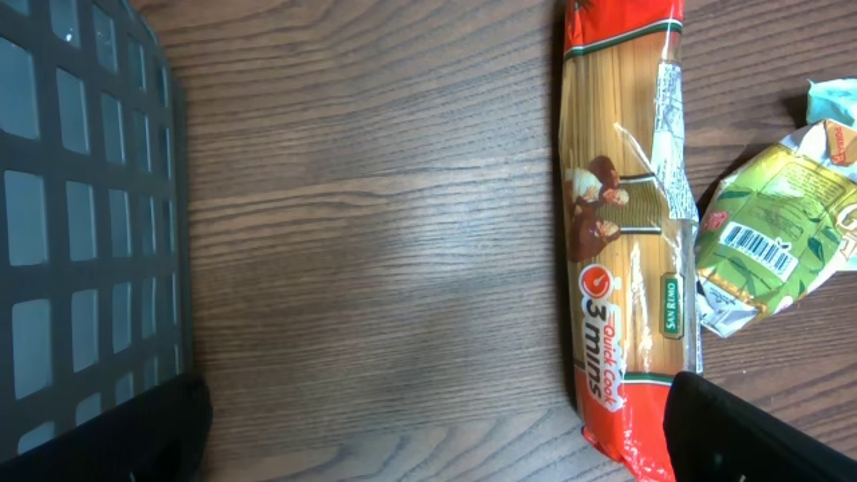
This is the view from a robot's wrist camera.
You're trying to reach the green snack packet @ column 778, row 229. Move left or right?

right

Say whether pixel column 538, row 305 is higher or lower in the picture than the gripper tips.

higher

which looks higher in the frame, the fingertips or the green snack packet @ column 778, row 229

the green snack packet @ column 778, row 229

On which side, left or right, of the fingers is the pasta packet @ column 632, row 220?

right

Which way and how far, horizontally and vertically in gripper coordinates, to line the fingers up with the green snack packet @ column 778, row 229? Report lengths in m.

right by 0.193 m, then down by 0.026 m

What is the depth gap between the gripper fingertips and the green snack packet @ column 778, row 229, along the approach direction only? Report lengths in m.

0.146 m

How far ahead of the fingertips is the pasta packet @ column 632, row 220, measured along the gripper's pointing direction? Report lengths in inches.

5.3 in

